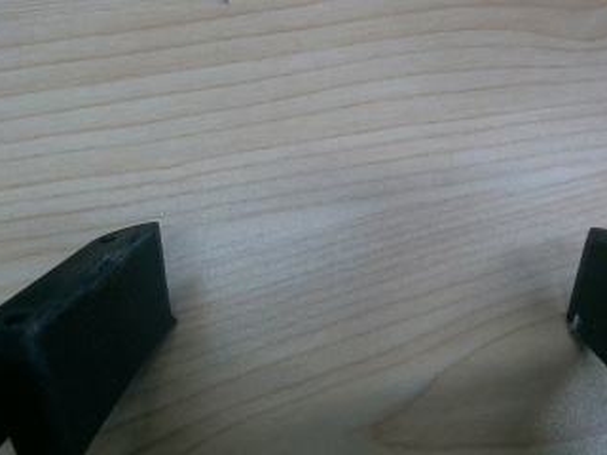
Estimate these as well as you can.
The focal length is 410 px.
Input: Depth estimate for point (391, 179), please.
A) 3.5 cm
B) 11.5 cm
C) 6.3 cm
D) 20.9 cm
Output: B
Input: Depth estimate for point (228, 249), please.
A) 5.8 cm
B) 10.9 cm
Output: B
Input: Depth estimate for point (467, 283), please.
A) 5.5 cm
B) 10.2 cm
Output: B
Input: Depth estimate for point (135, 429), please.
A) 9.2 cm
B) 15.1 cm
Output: A
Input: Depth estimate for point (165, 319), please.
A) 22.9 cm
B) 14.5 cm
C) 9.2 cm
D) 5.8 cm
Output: C
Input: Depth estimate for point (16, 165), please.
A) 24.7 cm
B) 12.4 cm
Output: B
